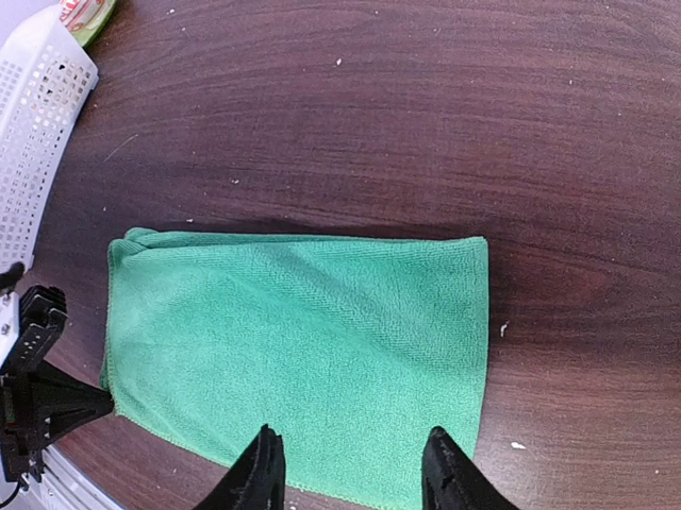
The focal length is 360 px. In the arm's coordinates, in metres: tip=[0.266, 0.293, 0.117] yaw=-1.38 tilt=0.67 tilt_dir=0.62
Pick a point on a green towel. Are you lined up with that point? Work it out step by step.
Green towel: at (344, 342)
Where the gripper would land, going straight down: (406, 387)
Gap right in the image ≈ -0.032 m
Gap up in the image ≈ 0.025 m
Image right, in the arm's axes = (cos(yaw), sin(yaw)) = (cos(-1.38), sin(-1.38)) = (0.190, -0.982)
Image up, in the arm's axes = (-sin(yaw), cos(yaw)) = (0.982, 0.190)
Move = gap right * image right + gap up * image up = -0.032 * (0.190, -0.982) + 0.025 * (0.982, 0.190) = (0.018, 0.036) m
Target = tip + move = (0.266, 0.293) + (0.018, 0.036) = (0.284, 0.329) m
Length of the move = sqrt(0.018^2 + 0.036^2) = 0.040 m
Lined up (within 0.02 m)? 0.040 >= 0.02, so no
